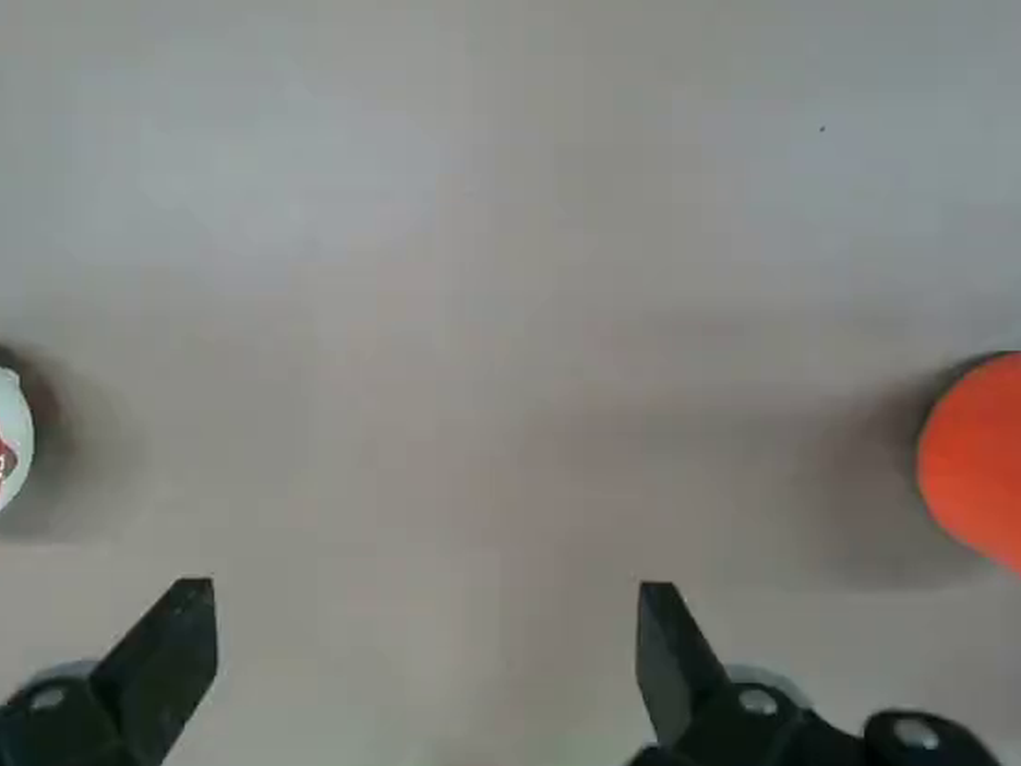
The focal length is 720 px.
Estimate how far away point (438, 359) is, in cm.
63.7
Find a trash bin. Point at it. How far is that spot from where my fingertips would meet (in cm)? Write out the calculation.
Where the fingertips would meet: at (430, 593), depth ≈ 15.6 cm
Trash bin: at (996, 462), depth ≈ 52.9 cm
Forward = object depth - fingertip depth = 52.9 - 15.6 = 37.3 cm
Right of the fingertips ≈ 40.2 cm
Down from the fingertips ≈ 2.5 cm
Total distance = sqrt(forward^2 + right^2 + down^2) = sqrt(37.3^2 + 40.2^2 + 2.5^2) = 54.9 cm
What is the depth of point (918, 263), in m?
0.608
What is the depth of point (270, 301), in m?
0.635
